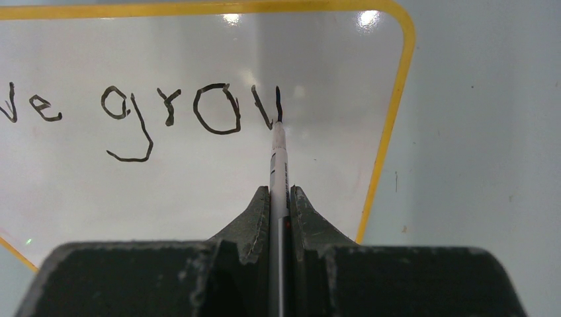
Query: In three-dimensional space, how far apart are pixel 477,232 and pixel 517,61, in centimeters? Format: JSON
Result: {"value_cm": 22.4}
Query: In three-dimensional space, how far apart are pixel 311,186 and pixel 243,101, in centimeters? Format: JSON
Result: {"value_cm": 9.1}
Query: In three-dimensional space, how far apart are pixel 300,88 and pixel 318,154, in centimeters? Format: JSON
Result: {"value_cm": 5.5}
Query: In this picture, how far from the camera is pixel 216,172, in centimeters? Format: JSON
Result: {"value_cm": 21.7}
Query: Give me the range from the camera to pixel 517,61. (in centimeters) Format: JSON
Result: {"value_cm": 36.0}
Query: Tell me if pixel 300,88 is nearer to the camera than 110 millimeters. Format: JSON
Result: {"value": false}
